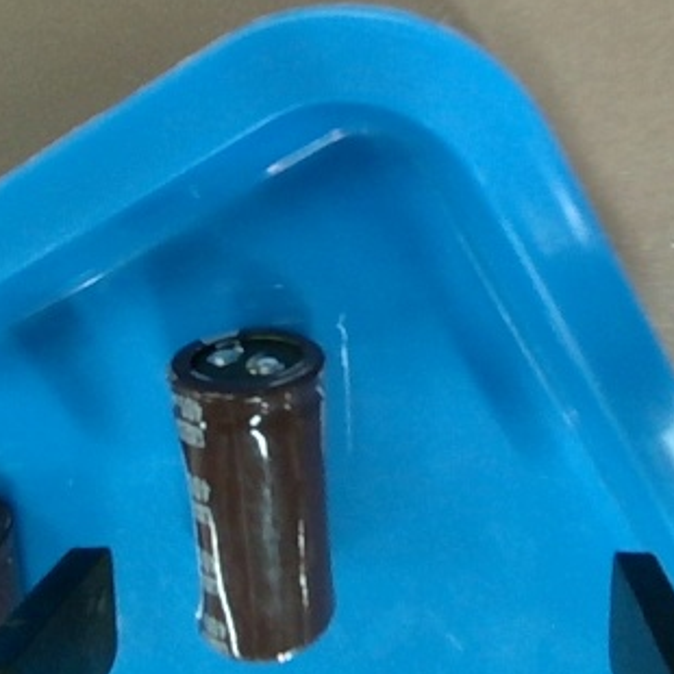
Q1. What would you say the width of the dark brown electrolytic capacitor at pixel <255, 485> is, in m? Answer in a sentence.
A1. The breadth of the dark brown electrolytic capacitor at pixel <255, 485> is about 0.026 meters.

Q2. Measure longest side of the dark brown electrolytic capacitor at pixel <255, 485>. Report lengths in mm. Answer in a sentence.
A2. The longest measurement of the dark brown electrolytic capacitor at pixel <255, 485> is around 67 millimeters.

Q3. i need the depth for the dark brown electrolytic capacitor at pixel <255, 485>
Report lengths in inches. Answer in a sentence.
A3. The z-distance from the camera to the dark brown electrolytic capacitor at pixel <255, 485> is 6.1 inches.

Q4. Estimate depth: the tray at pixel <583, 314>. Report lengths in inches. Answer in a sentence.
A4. The tray at pixel <583, 314> is at a depth of 5.5 inches.

